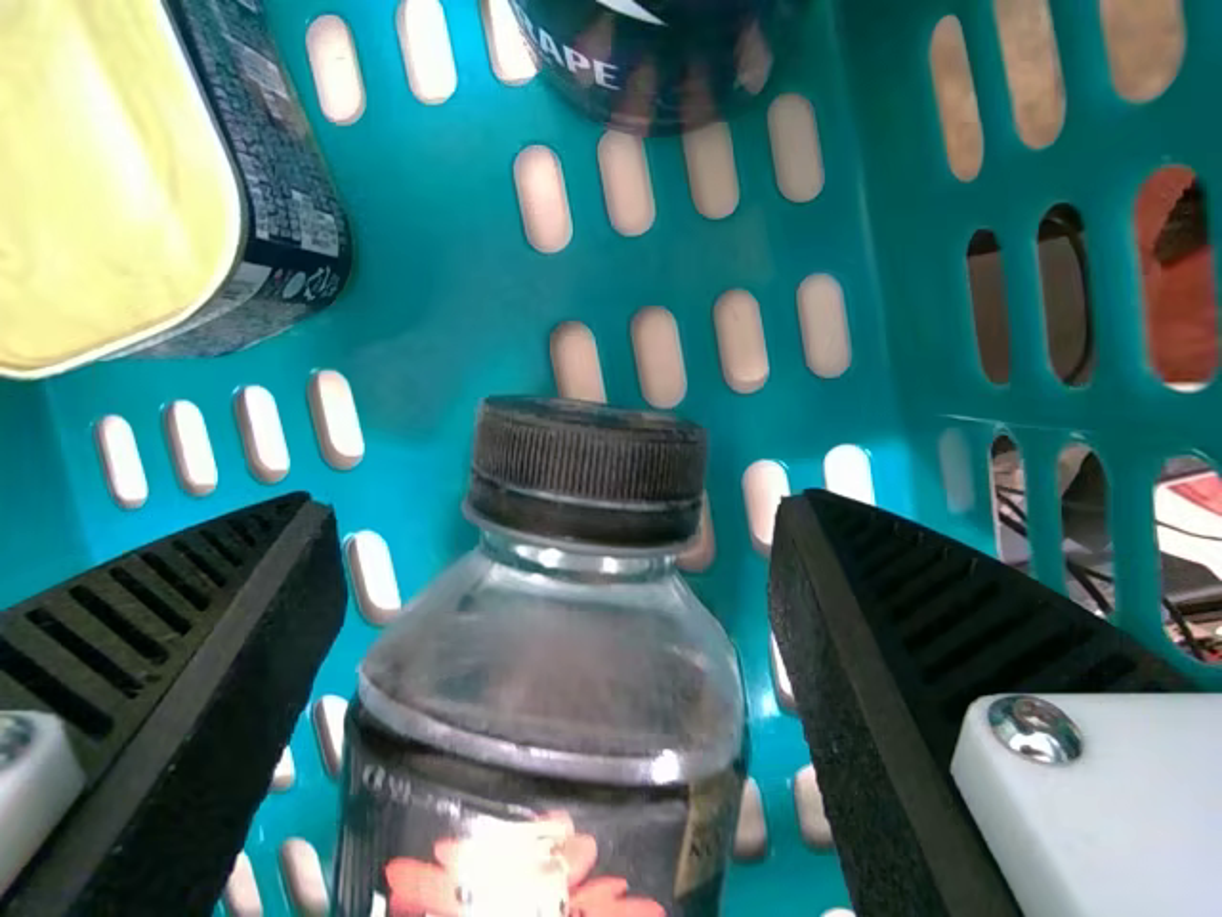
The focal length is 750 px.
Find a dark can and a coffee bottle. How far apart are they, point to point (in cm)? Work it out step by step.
Dark can: at (640, 58), depth ≈ 11.0 cm
Coffee bottle: at (545, 726), depth ≈ 10.5 cm
Offset in the image plane ≈ 9.8 cm
Depth offset = 11.0 - 10.5 = 0.5 cm
Distance = √(offset in the image plane² + depth offset²) = √(9.8² + 0.5²) = 9.8 cm
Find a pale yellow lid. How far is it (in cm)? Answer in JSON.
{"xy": [96, 172], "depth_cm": 11.3}
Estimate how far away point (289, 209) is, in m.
0.13
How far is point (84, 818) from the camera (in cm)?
6.2
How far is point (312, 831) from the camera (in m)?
0.18
